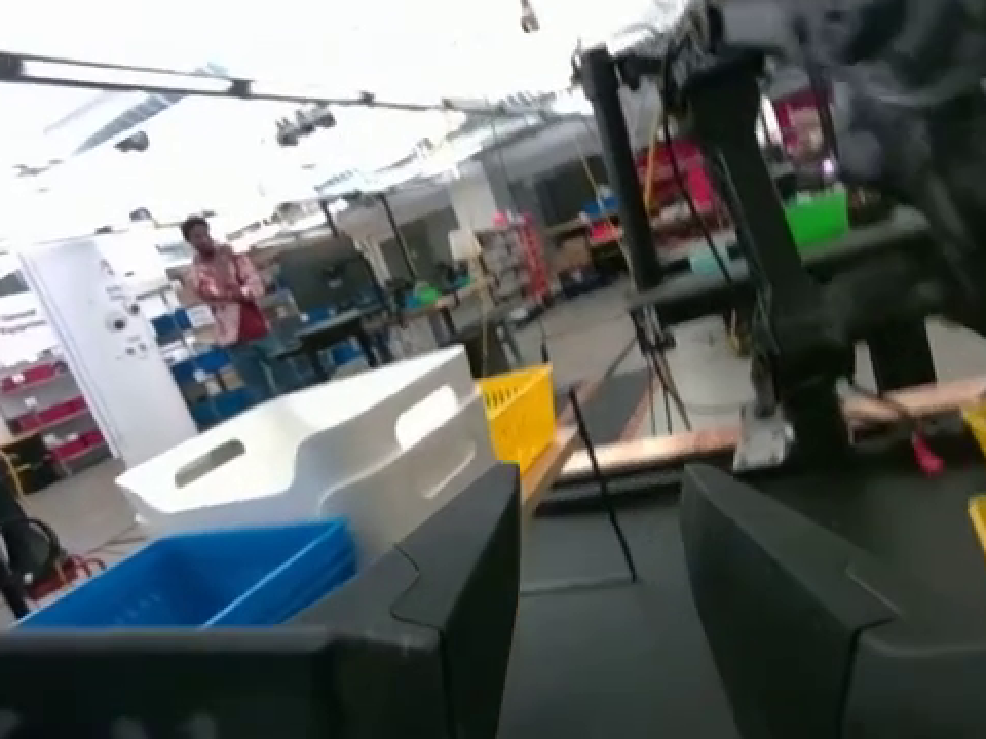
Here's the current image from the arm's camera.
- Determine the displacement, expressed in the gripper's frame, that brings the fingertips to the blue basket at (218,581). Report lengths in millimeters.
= left by 181, down by 166, forward by 194
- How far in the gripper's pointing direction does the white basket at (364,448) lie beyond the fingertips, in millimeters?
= 189
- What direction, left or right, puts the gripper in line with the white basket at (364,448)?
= left
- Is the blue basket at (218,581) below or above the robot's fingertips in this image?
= below
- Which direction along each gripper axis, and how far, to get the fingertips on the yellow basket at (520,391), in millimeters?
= left by 28, down by 129, forward by 377
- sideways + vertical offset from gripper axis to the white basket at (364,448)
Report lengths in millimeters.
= left by 95, down by 85
